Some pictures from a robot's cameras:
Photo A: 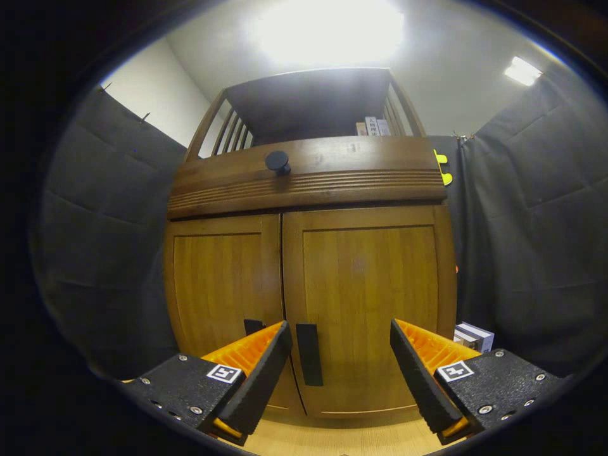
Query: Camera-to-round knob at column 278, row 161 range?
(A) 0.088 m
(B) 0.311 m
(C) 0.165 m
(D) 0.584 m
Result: (B)
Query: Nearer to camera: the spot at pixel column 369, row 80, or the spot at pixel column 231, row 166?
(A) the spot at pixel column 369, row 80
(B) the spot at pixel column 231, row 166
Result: (B)
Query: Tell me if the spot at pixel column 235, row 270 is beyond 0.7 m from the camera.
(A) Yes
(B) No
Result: (B)
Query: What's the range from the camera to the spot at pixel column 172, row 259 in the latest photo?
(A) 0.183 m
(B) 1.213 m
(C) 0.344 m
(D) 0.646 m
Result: (C)
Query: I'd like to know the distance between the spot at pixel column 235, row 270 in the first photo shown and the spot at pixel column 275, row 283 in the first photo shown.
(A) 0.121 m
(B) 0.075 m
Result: (B)
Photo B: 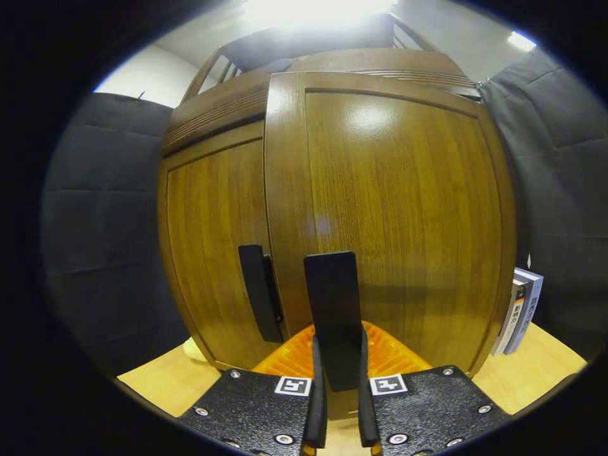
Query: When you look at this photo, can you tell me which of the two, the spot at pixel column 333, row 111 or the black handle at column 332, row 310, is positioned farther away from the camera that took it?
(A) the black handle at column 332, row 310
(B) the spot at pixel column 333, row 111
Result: (B)
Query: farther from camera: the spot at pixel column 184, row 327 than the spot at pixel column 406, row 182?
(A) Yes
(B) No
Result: (A)
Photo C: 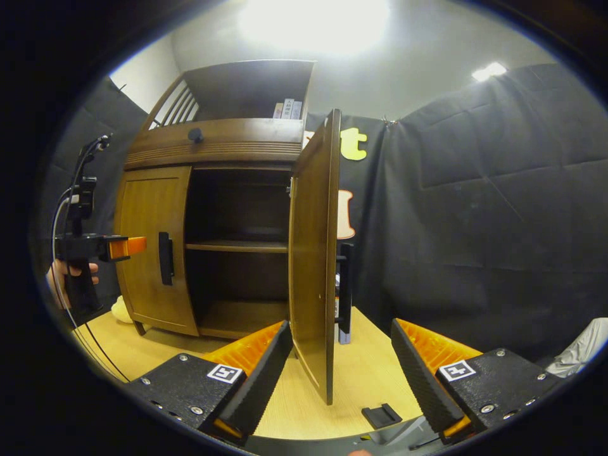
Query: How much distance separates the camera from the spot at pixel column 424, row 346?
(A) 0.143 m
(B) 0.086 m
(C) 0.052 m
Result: (B)
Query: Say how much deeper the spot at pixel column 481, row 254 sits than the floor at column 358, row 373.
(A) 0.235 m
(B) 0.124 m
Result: (B)
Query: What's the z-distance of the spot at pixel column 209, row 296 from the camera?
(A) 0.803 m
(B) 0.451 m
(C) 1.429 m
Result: (A)
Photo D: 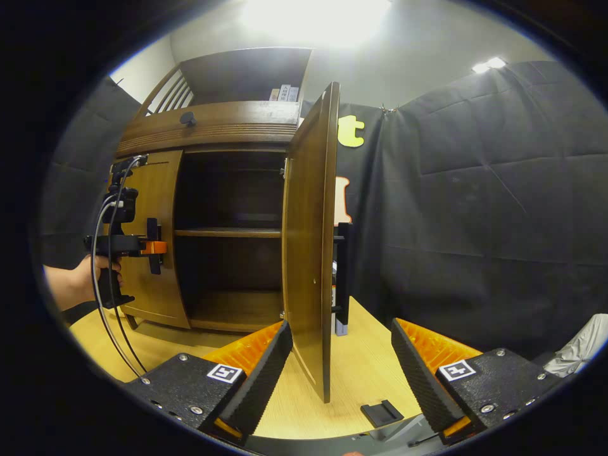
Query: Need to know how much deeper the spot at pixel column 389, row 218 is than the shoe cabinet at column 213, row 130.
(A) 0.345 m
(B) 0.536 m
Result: (B)
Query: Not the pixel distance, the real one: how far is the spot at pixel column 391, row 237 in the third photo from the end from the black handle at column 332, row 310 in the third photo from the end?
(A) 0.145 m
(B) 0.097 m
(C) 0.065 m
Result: (B)
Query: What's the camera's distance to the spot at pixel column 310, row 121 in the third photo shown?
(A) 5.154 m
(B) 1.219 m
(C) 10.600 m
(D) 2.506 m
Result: (B)
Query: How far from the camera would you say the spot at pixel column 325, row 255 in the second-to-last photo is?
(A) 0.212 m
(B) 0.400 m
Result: (A)
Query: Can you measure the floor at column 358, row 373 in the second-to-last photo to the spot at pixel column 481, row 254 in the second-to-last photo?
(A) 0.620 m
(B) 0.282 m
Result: (A)
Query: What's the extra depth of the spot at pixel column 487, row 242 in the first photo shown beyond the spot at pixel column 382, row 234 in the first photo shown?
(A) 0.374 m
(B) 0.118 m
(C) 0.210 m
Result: (A)
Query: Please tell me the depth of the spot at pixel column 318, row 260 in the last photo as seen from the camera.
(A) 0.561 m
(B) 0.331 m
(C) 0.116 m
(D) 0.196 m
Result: (D)
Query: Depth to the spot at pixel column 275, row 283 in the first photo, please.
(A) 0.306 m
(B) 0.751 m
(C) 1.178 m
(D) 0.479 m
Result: (A)
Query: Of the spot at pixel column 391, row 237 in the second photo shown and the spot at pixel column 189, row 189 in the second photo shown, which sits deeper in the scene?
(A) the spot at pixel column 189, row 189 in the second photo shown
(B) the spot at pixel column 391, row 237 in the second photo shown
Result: (A)
